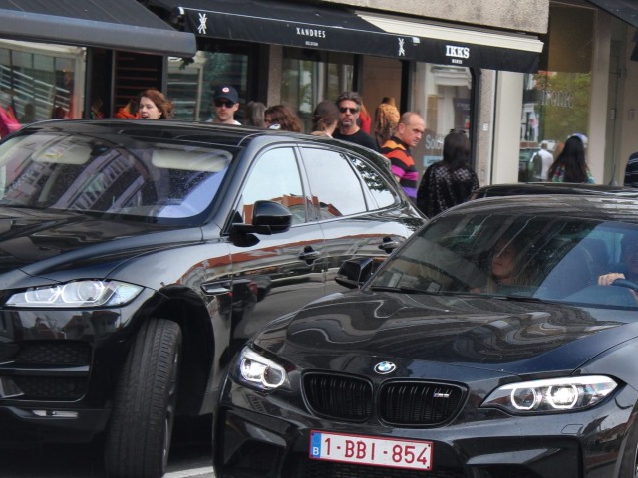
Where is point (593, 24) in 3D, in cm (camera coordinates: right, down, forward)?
(429, -337, 2835)

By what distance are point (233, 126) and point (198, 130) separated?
445mm

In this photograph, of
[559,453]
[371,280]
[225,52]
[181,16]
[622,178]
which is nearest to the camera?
[559,453]

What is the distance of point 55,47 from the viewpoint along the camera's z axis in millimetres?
18549

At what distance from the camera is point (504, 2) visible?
24.4 metres

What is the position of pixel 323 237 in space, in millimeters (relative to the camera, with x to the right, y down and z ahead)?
(26, -9, 10603)

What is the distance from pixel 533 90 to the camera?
2722 centimetres

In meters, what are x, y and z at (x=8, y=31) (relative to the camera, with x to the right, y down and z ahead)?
(-2.34, -1.57, 13.99)

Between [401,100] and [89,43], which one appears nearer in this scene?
[89,43]

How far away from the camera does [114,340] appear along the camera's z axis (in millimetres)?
8716

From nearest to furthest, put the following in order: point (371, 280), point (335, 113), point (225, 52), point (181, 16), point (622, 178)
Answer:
point (371, 280) → point (335, 113) → point (181, 16) → point (225, 52) → point (622, 178)

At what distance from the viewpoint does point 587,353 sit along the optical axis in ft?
23.9

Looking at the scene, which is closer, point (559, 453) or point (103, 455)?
point (559, 453)

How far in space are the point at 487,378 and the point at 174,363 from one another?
7.52ft

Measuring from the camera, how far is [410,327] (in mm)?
7626

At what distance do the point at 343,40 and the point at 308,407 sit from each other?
1239 centimetres

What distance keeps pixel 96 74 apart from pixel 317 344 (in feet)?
40.6

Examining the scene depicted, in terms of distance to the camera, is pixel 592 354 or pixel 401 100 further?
pixel 401 100

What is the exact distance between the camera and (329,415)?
7.33 metres

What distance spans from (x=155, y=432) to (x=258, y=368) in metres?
1.43

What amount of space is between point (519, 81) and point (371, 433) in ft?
65.5

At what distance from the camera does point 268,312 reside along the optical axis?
9909 millimetres

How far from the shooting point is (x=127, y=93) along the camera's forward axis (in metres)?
19.7
